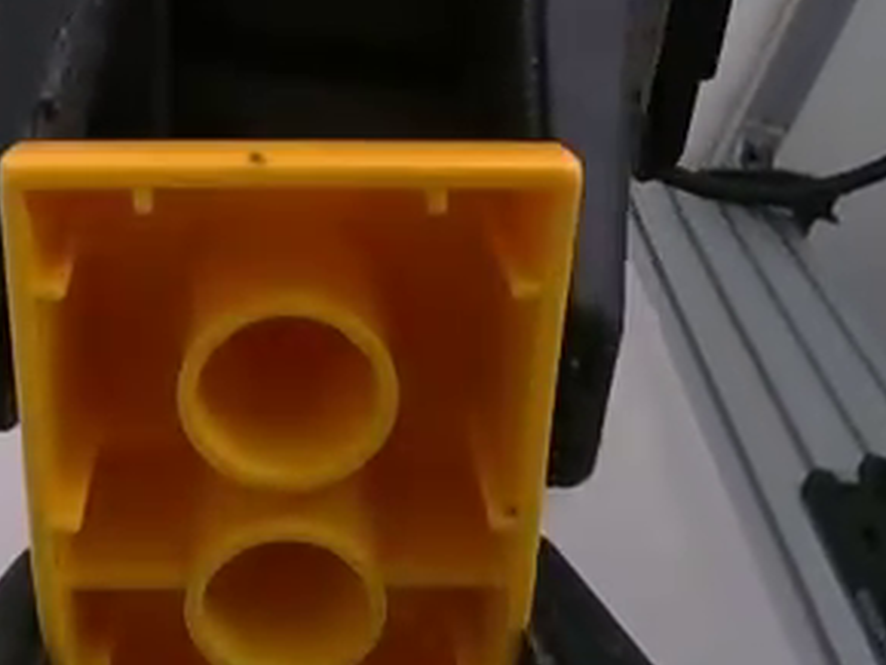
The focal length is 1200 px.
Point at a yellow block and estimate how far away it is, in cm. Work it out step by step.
Pixel: (289, 344)
Edge pixels: (32, 519), (538, 519)
Span in the image = 538 - 32 = 506 px
Actual span ≈ 3.1 cm
Depth = focal length · actual span / span in the image = 1200 · 3.1 / 506 = 7.4 cm
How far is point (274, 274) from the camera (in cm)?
7.1
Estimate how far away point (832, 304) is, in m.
0.747
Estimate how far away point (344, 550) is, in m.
0.073
